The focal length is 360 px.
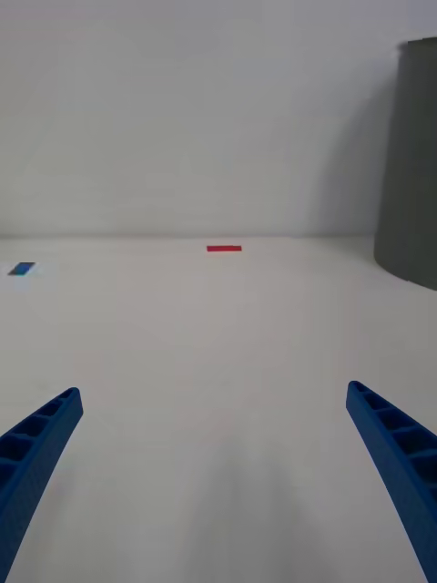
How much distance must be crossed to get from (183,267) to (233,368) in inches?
7.23

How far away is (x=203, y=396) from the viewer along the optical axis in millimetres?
251

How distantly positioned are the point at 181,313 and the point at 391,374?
0.186 metres

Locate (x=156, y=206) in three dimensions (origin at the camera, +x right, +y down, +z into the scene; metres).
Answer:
(-0.083, -0.118, 0.484)

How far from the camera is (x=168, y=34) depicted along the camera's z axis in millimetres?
390

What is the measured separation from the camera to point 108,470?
202mm

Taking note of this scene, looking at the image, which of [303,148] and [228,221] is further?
[228,221]

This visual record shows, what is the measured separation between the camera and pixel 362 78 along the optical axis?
421 millimetres

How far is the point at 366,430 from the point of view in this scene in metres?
0.113

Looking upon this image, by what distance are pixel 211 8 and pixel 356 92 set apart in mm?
191

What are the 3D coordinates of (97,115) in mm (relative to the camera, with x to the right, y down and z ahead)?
(-143, -214, 427)

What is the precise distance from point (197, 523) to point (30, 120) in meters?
0.460

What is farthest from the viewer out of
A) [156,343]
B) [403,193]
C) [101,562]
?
[403,193]

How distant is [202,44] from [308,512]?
450 millimetres

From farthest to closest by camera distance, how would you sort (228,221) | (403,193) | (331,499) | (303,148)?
(228,221) → (303,148) → (403,193) → (331,499)

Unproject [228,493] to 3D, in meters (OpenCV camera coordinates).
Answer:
(0.006, 0.107, 0.191)

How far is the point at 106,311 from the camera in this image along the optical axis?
343mm

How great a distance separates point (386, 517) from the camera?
0.181 meters

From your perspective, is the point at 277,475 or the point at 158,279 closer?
the point at 277,475

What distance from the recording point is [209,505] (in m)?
0.186

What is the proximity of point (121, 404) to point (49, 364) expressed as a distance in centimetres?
7.7

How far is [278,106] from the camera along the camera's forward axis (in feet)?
1.413

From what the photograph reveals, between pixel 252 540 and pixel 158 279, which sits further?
pixel 158 279
